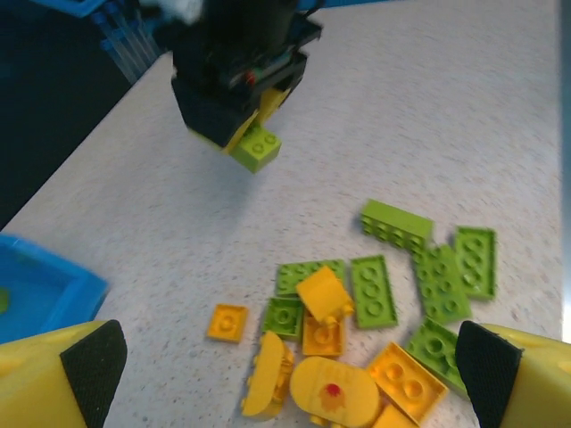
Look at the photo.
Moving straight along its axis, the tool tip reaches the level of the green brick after 206 millimeters.
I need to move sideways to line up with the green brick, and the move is 28 millimeters to the left.
